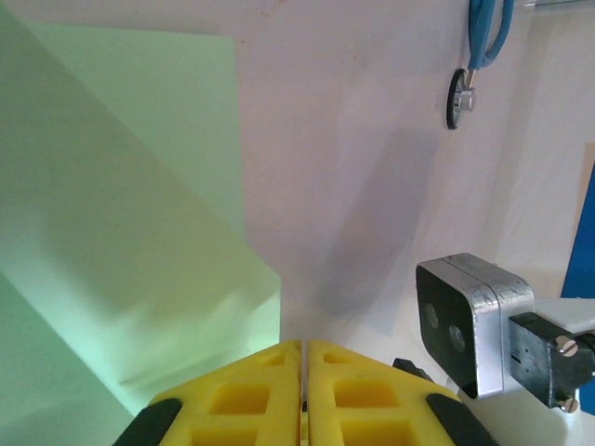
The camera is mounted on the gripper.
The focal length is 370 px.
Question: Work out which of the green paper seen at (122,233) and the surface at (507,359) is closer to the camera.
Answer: the green paper seen at (122,233)

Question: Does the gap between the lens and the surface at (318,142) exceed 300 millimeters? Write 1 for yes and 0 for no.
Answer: 0

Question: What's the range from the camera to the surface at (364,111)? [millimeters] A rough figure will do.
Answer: approx. 165 millimeters

